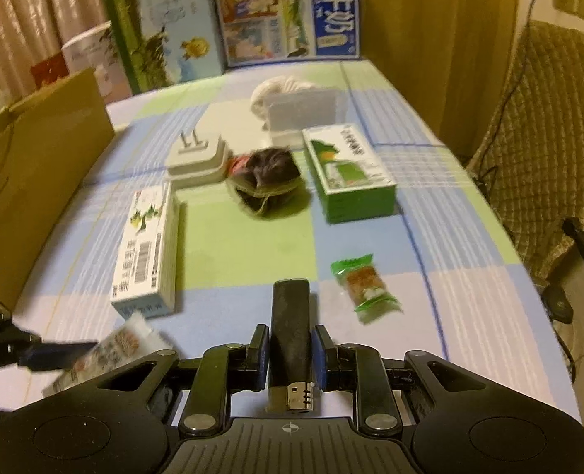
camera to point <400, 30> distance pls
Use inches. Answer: It's roughly 22.8 inches from the lens.
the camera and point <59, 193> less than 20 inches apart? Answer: yes
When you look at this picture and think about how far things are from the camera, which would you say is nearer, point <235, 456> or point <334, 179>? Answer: Point <235, 456> is nearer the lens.
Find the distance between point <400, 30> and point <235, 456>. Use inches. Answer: Somewhere around 31.6 inches.
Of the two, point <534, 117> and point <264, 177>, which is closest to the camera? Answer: Point <264, 177>, it seems.
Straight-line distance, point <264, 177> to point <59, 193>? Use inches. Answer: 10.3 inches
